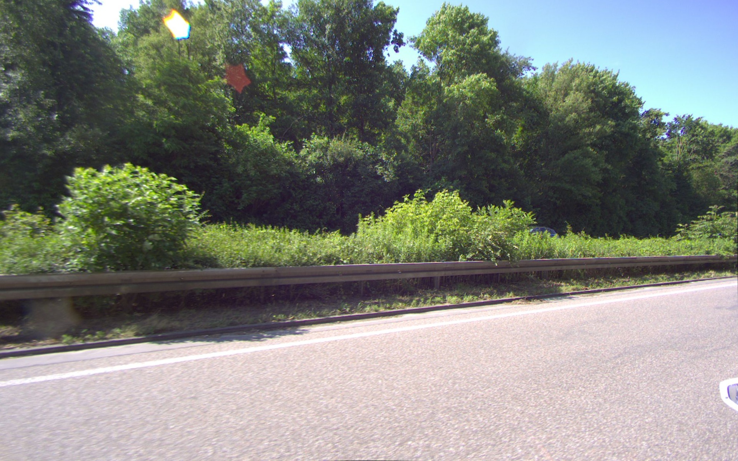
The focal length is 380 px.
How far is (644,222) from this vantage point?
47483 mm

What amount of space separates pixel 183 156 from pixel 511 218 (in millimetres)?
18866

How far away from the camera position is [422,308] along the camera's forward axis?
23.8ft

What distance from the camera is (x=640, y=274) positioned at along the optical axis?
41.5ft

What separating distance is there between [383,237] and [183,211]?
14.7 feet

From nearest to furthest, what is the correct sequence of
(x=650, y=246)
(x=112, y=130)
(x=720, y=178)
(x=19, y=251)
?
(x=19, y=251)
(x=650, y=246)
(x=112, y=130)
(x=720, y=178)

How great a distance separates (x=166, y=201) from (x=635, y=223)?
2160 inches

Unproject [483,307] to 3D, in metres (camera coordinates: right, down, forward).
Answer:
(2.26, 1.44, 7.68)

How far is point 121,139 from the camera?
68.6 ft

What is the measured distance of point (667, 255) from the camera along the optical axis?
1382 centimetres

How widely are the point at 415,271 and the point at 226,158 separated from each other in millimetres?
18541

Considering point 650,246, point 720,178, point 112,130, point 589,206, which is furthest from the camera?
point 720,178

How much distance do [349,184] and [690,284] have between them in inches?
769

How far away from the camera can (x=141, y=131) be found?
19.2 meters

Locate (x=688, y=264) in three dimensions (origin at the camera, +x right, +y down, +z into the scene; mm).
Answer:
(12949, 1236, 15456)

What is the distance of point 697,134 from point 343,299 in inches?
2511

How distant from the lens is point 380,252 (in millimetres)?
8401

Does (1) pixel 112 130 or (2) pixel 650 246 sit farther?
(1) pixel 112 130

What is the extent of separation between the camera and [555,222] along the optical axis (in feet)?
129

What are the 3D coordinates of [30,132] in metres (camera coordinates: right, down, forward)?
(-15.45, -4.40, 17.14)

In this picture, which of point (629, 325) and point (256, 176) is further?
point (256, 176)

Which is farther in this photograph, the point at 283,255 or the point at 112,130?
the point at 112,130

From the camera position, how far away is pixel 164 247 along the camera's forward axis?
5.42 m
